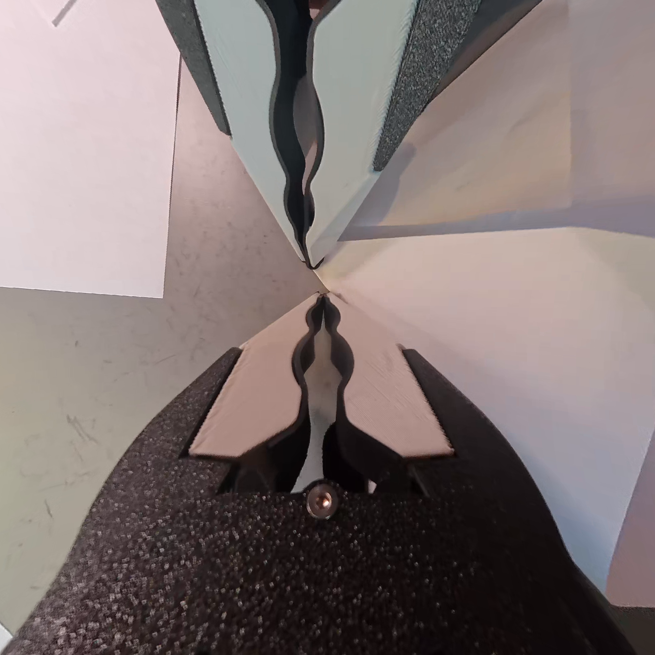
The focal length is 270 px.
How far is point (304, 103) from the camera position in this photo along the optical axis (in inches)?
4.81

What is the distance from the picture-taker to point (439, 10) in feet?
0.209

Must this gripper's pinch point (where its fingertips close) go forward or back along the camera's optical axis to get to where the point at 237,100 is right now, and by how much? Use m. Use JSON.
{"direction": "back", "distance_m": 0.059}

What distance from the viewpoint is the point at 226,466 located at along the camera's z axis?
62 mm

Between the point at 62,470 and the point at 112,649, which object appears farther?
the point at 62,470

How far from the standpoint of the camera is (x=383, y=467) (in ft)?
0.221

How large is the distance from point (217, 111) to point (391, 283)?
0.341 feet

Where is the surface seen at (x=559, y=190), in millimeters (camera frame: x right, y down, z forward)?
(115, -68, 136)

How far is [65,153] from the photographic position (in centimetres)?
17.9

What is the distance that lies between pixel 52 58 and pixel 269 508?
0.983 ft

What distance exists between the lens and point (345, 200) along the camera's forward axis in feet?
0.350

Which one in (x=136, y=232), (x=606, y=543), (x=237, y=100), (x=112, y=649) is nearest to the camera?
(x=112, y=649)

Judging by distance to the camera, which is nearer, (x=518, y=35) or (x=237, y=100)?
(x=237, y=100)

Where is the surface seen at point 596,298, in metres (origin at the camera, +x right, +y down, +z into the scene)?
(0.127, -0.014, 0.130)

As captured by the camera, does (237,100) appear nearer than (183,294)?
Yes

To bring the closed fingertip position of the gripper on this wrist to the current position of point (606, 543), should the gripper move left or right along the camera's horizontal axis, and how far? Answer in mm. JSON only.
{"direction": "right", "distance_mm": 134}

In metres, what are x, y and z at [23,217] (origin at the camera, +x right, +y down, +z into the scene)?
(-0.203, -0.073, 0.184)

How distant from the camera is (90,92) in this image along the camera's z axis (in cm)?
17.6

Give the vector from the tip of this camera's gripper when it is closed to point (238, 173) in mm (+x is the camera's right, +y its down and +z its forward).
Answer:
(-52, -77, 9)

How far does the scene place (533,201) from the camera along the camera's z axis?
5.44 inches

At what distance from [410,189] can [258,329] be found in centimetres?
11.4

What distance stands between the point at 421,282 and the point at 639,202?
0.106m

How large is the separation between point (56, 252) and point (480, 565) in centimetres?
25.8

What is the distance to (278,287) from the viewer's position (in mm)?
158

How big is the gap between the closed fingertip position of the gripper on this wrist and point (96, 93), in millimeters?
202

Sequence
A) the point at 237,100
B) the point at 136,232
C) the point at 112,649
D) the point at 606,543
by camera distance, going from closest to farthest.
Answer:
the point at 112,649
the point at 237,100
the point at 606,543
the point at 136,232

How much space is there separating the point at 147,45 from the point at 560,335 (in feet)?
0.949
